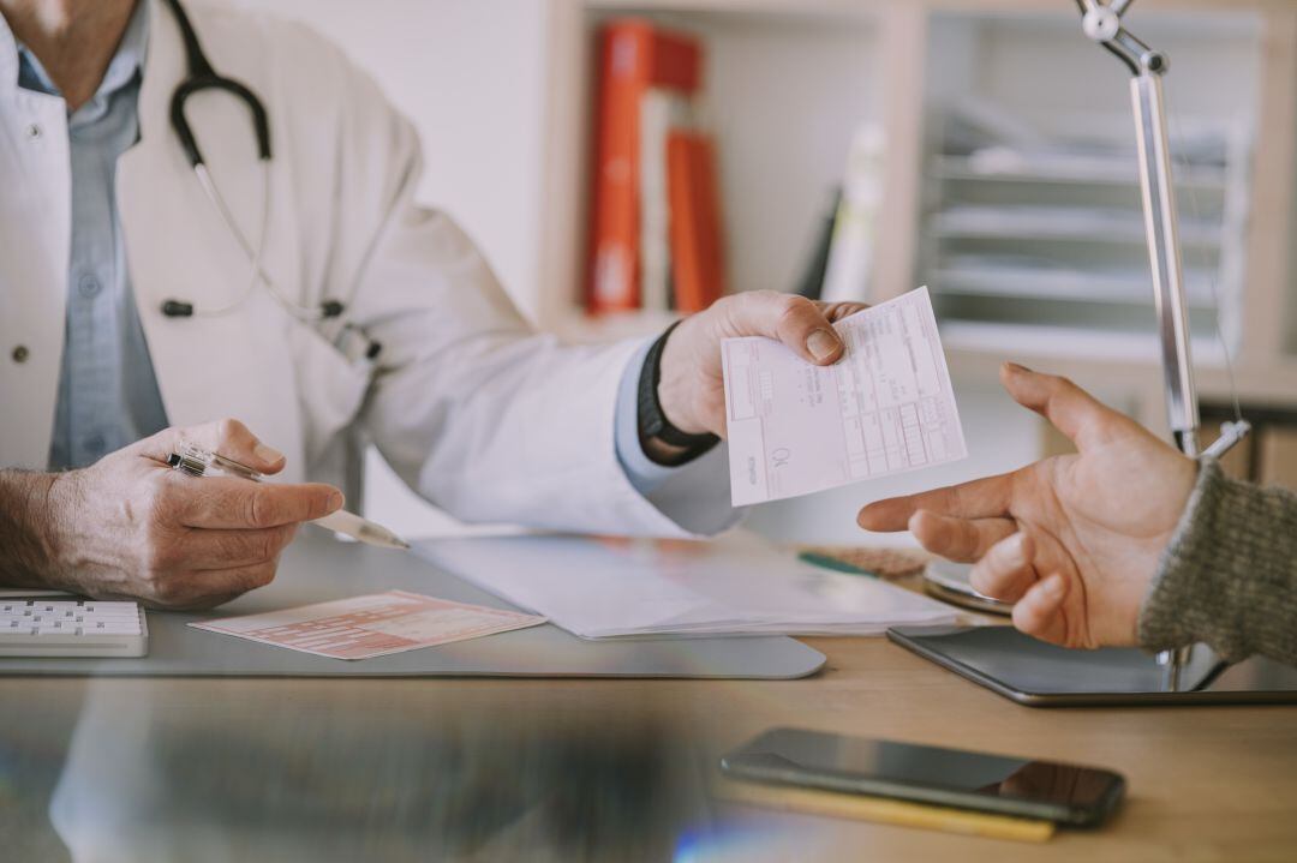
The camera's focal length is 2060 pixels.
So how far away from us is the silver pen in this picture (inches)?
40.2 in
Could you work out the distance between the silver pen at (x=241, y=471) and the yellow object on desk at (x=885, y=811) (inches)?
15.4 in
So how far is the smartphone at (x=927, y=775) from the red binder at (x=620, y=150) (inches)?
51.1 in
